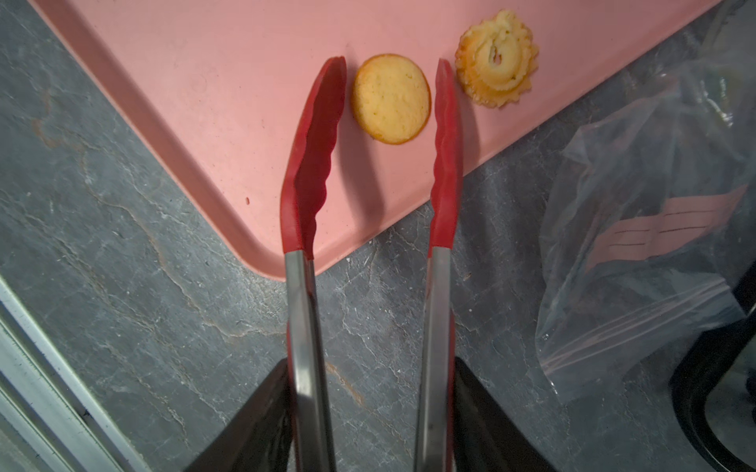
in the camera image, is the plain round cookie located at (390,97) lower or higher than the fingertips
The plain round cookie located at (390,97) is higher in the camera image.
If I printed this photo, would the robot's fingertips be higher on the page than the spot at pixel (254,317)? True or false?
False.
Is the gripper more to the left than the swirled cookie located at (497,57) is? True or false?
true
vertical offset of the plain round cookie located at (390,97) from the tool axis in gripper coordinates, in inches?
Move the gripper 3.3 in up.
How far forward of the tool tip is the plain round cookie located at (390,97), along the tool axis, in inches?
Still 3.5 in.
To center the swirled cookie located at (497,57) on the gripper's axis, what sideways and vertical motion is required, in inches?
The gripper should go 2.5 in right and 4.0 in up.
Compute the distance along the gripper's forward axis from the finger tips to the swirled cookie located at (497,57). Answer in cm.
Roughly 9.8 cm.
